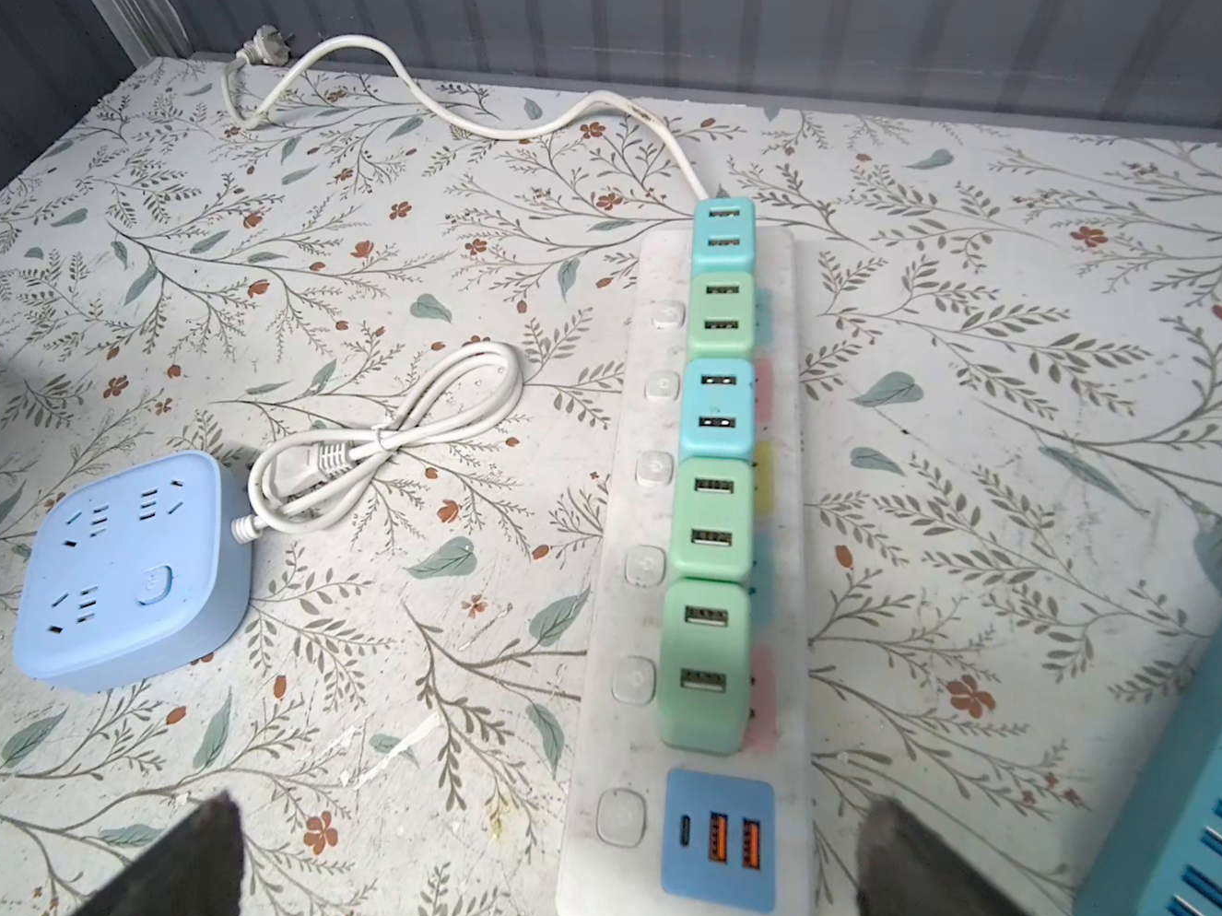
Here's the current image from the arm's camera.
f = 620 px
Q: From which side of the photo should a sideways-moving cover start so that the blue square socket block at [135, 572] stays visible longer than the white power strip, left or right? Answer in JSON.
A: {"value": "right"}
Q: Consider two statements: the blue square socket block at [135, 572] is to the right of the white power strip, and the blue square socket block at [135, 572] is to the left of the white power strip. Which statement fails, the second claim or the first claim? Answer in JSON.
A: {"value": "the first claim"}
